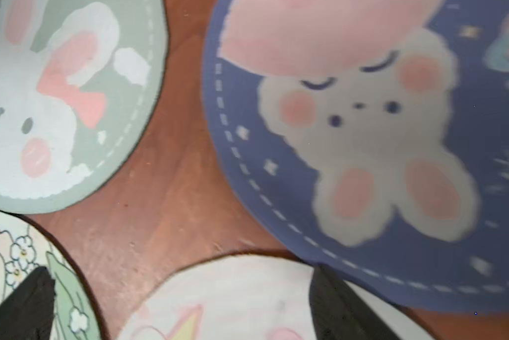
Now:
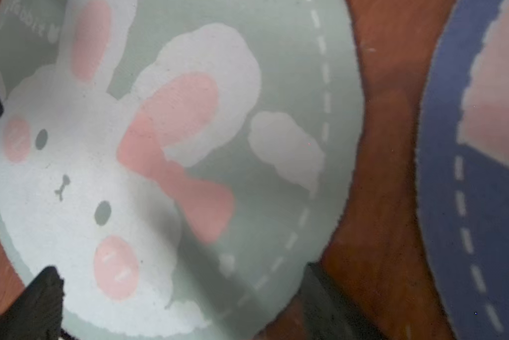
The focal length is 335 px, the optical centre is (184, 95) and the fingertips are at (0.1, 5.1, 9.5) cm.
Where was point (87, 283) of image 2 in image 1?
[16, 172]
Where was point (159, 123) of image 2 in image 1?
[63, 63]
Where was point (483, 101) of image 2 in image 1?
[228, 36]
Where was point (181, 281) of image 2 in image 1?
[76, 153]
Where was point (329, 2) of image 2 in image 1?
out of view
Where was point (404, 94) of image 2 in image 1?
[199, 36]
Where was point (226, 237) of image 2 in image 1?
[101, 121]
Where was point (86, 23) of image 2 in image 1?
[16, 6]
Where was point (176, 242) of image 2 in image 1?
[73, 132]
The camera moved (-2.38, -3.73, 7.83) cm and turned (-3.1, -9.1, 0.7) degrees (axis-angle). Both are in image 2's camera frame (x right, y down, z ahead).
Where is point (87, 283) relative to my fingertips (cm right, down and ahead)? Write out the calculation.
In image 1: (16, 172)
Lens distortion: small
With the camera's turn undone = (16, 172) rotated by (3.1, 9.1, -0.7) degrees = (80, 151)
Parallax in y = 151 - 283 = -132 px
Pixels from centre = 151 - 95 = 56 px
Depth = (focal length * move down - pixels from centre * move ahead) / parallax = (335 * (-3.73) - 56 * 7.83) / (-132) = (-1249.55 - 438.48) / (-132) = -1688.03 / (-132) = 12.8 cm
Right of the camera: about -3.7 cm
Down from the camera: about 6.7 cm
From the fingertips = (right, down, depth) - fingertips = (-3.7, 6.7, 12.8) - (0.1, 5.1, 9.5) = (-3.8, 1.6, 3.3) cm
Between the fingers? no
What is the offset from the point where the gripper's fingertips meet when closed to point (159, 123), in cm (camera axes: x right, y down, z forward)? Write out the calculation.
In image 1: (63, 63)
Lens distortion: small, but non-square pixels can throw off triangulation
Depth: about 12.3 cm
Right of the camera: about -1.0 cm
Down from the camera: about 0.9 cm
From the fingertips = (right, down, depth) - fingertips = (-1.0, 0.9, 12.3) - (0.1, 5.1, 9.5) = (-1.1, -4.2, 2.8) cm
Between the fingers? no
